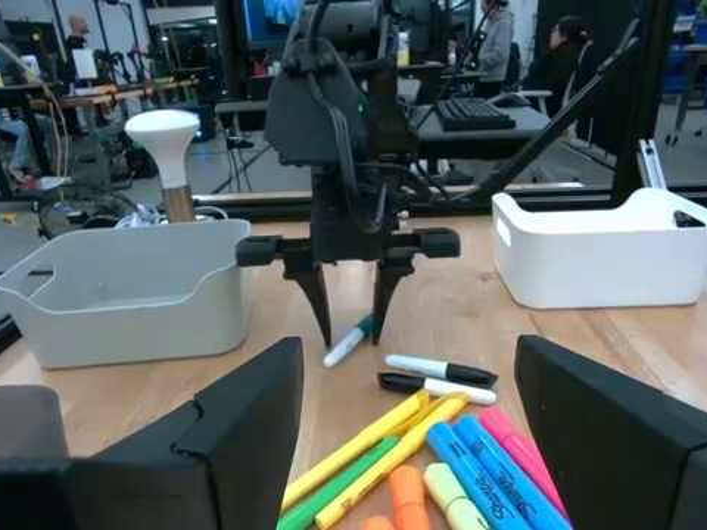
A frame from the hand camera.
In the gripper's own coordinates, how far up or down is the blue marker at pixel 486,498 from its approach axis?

Target offset 14.4 cm down.

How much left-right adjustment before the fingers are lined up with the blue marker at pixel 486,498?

My estimate is 5.5 cm right.

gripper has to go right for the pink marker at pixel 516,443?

Yes

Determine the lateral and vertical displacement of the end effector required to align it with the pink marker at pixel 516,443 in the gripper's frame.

Go 8.2 cm right and 14.0 cm down.

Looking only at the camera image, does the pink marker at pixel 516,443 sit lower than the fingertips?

Yes.

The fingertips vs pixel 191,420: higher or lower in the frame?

The fingertips are higher in the frame.

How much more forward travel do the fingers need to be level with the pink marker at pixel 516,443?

I'd say 13.6 cm.

